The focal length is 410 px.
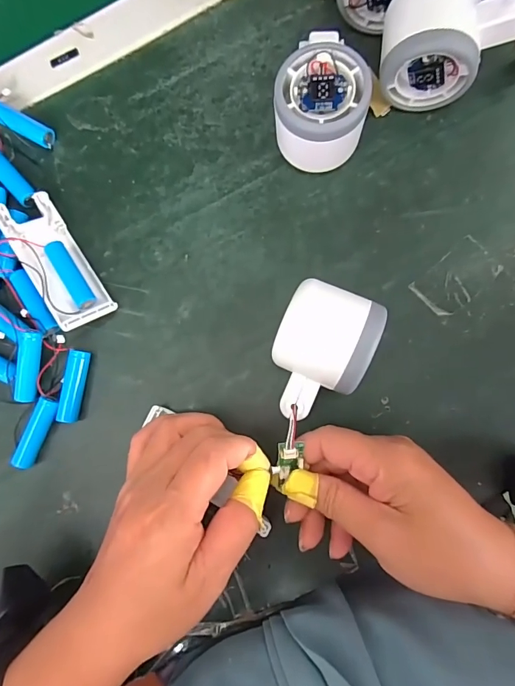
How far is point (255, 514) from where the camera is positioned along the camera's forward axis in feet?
0.709

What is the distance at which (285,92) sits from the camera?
250mm

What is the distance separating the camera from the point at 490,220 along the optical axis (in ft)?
0.923

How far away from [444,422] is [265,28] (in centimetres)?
31.7

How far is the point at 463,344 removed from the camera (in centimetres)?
27.5

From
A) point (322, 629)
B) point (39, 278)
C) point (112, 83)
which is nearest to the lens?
point (322, 629)

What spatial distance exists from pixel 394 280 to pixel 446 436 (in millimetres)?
111

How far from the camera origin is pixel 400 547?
201 mm

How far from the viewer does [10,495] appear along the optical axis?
0.952ft

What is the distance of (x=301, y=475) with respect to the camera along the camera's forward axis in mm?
233

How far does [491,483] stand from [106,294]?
29.3 cm

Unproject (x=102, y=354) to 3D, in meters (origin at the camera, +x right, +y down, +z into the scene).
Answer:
(-0.112, 0.009, 0.293)

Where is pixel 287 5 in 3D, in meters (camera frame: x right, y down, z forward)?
(0.022, -0.256, 0.308)

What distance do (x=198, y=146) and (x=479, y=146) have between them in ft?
0.665

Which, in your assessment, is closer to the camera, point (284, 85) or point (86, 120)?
point (284, 85)

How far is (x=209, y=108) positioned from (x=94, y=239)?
0.131 m

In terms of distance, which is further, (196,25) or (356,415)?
(196,25)

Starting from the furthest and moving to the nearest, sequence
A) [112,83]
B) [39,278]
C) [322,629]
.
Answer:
1. [112,83]
2. [39,278]
3. [322,629]

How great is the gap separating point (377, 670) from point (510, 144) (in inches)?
13.45

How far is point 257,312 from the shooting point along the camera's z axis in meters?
0.286

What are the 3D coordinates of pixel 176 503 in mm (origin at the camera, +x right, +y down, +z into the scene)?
(-39, 79, 198)

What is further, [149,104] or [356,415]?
[149,104]

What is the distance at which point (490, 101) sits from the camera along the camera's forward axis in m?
0.291
